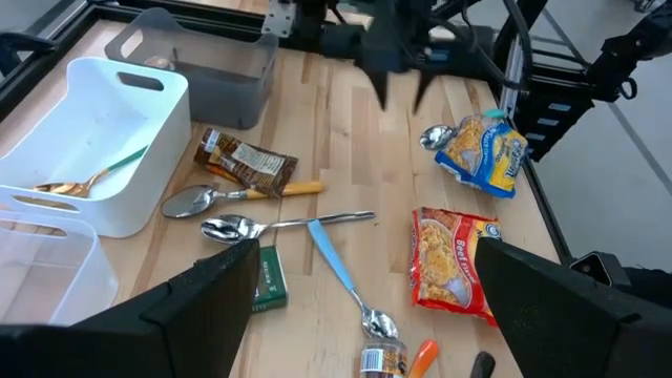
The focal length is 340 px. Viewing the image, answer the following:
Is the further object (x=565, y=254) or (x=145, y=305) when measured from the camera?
(x=565, y=254)

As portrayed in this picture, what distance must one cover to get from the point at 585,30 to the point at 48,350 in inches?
146.79

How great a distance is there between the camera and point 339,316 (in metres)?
0.349

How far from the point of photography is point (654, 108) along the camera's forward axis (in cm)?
240.7

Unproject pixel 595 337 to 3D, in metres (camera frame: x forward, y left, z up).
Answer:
(0.063, -0.049, -0.027)

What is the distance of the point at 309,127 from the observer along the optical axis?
511 mm

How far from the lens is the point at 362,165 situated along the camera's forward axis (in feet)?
1.581

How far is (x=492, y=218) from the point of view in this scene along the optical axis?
1.391 feet

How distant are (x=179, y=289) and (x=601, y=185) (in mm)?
2281

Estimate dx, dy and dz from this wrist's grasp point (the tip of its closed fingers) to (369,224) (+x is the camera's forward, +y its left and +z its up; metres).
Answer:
(0.314, -0.027, -0.021)

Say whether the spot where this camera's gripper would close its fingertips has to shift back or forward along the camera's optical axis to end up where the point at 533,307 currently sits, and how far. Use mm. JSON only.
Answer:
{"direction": "back", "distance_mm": 30}

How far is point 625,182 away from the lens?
6.150 feet

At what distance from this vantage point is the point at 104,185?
1.286 feet

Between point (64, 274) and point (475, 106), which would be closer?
point (64, 274)

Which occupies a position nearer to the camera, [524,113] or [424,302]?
[424,302]

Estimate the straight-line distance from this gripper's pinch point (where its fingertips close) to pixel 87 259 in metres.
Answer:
0.260

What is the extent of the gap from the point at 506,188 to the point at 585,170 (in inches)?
72.01

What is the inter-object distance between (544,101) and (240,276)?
0.783 meters

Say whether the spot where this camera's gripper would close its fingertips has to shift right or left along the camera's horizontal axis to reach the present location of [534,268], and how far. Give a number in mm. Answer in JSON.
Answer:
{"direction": "right", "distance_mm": 37}

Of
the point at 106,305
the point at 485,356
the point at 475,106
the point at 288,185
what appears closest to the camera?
the point at 106,305

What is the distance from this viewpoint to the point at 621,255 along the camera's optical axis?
155.3 cm

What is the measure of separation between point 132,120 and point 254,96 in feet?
0.558

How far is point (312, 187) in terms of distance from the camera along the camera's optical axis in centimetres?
43.4

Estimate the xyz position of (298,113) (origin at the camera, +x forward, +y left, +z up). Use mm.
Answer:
(527, 62, 121)

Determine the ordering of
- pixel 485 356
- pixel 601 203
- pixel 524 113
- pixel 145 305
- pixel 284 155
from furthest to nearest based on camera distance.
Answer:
pixel 601 203
pixel 524 113
pixel 284 155
pixel 485 356
pixel 145 305

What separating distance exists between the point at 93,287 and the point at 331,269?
220 millimetres

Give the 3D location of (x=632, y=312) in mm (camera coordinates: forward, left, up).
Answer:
(61, -53, -22)
